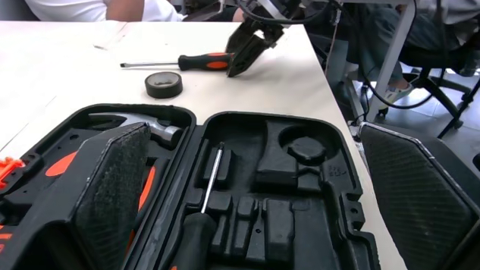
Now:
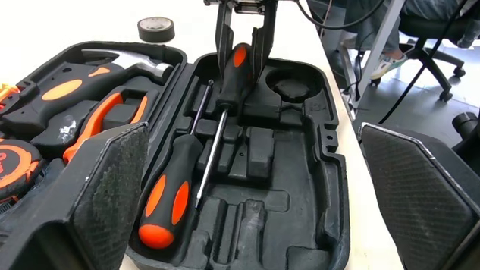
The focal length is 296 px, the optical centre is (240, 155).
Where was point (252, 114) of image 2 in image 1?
[267, 182]
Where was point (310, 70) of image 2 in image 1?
[325, 127]
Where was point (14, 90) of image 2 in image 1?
[17, 165]
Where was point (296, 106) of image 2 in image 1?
[313, 169]
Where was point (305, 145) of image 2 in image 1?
[327, 215]
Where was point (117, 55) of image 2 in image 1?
[125, 118]
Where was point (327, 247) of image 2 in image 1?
out of view
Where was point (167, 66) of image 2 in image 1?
[176, 129]
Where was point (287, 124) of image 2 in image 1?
[304, 190]
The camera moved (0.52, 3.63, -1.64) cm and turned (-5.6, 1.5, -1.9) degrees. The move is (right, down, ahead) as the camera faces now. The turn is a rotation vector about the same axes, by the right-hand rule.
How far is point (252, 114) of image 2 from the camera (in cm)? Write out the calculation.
Match in image 1: (267, 182)
Lens distortion: small
Without the rotation = (267, 182) rotated by (5.6, -1.5, 1.9) degrees = (259, 154)
Shift in y = 154 − 114 = 40 px
Pixels from centre = 154 − 155 = -1 px
Depth = (focal length × move down − pixels from centre × move ahead) ÷ shift = (296 × 3.63 − (-1) × (-1.64)) ÷ 40 = (1074.48 − 1.64) ÷ 40 = 1072.84 ÷ 40 = 26.8 cm
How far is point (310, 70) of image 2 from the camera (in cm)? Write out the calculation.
Match in image 1: (325, 127)
Lens distortion: small
Without the rotation = (325, 127) rotated by (5.6, -1.5, 1.9) degrees = (319, 101)
Shift in y = 101 − 70 = 31 px
Pixels from centre = 101 − 155 = -54 px
Depth = (focal length × move down − pixels from centre × move ahead) ÷ shift = (296 × 3.63 − (-54) × (-1.64)) ÷ 31 = (1074.48 − 88.56) ÷ 31 = 985.92 ÷ 31 = 31.8 cm
